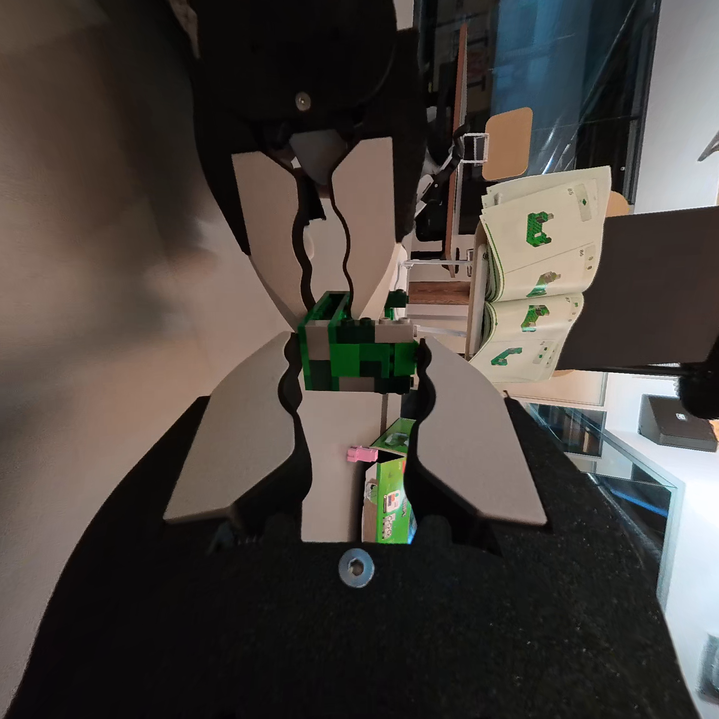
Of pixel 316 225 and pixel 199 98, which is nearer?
pixel 199 98

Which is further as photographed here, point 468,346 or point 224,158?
point 468,346

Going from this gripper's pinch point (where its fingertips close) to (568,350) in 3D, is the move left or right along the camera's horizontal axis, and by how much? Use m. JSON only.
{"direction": "right", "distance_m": 0.415}

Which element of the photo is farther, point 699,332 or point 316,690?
point 699,332

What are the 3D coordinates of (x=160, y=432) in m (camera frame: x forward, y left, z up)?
(0.156, 0.103, -0.038)

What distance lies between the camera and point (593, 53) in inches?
134.70

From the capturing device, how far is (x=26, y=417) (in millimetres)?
108

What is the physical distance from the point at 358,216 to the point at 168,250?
3.91 inches

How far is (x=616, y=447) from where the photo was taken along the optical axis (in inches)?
122.17

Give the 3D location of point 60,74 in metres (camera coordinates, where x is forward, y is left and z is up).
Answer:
(0.109, 0.108, 0.103)

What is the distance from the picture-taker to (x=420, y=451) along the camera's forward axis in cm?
7.4

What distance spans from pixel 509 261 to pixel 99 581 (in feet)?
1.719

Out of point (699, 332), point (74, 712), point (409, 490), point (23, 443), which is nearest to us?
point (74, 712)

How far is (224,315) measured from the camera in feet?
0.632

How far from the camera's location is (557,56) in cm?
353.4

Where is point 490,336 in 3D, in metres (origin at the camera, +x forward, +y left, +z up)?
(0.524, -0.227, 0.041)

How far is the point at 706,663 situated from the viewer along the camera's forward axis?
217.3cm

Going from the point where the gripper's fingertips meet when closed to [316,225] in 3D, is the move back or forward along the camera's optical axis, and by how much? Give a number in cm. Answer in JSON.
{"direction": "forward", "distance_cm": 15.1}

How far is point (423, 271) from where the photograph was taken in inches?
155.22

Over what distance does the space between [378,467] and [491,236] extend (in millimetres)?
387

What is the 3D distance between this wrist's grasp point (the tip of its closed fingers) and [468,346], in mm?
502

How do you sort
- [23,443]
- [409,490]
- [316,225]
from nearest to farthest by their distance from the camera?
[409,490] → [23,443] → [316,225]

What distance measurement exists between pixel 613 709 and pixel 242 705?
0.149 ft

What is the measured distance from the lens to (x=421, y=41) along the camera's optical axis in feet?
12.492

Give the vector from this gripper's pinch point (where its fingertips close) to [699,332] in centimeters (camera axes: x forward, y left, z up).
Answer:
(42.4, -63.9, 4.1)

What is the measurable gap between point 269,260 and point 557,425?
4649mm

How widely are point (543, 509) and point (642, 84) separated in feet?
16.991
